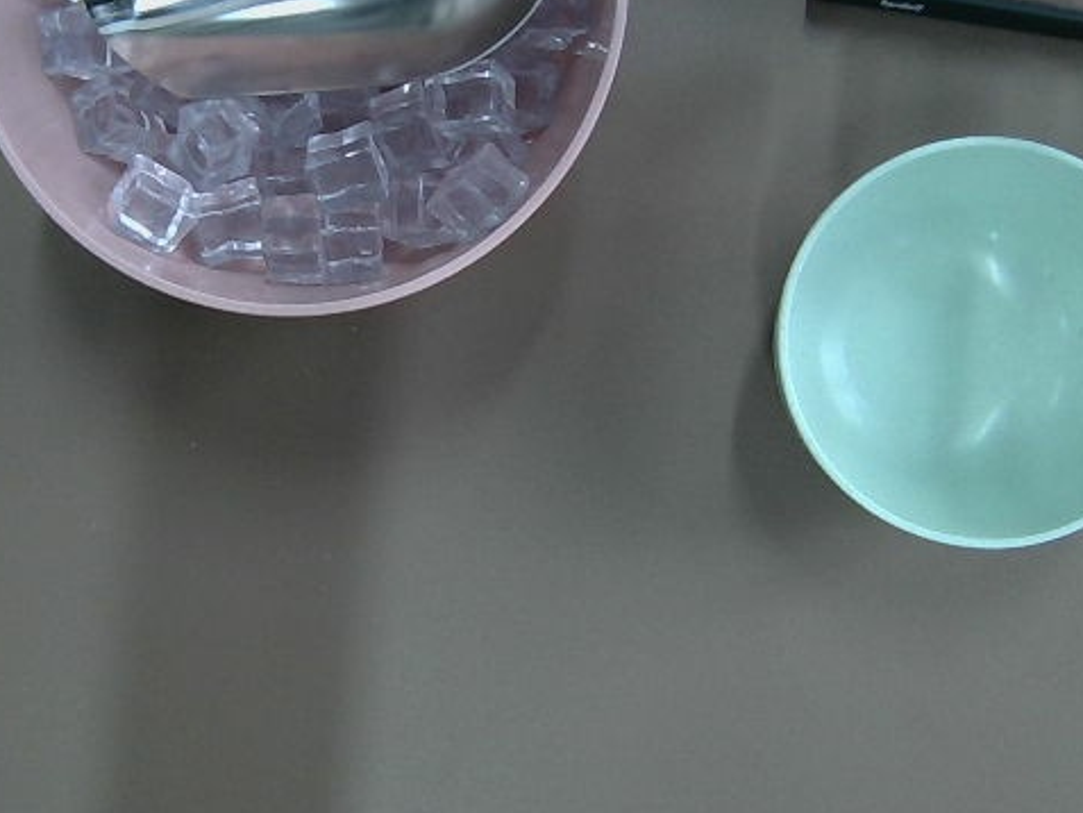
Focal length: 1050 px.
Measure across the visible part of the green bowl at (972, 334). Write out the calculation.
True size ≈ 13.6 cm
Edge pixels: (970, 139), (970, 546)
Size in the image = 546 - 139 = 407 px
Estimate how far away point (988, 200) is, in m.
0.372
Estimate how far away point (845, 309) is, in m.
0.393
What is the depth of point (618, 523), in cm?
40.4
